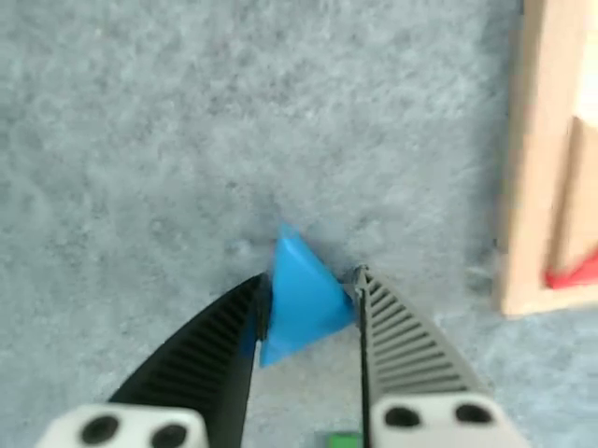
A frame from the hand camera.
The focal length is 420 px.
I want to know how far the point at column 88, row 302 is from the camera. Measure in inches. 5 inches.
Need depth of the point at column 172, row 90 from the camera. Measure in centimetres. 9 centimetres.
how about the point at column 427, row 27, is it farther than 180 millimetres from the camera Nope.
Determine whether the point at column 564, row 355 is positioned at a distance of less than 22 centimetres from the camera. Yep.
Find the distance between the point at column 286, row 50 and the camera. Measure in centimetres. 9 centimetres.
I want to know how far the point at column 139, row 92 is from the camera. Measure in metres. 0.09 metres.
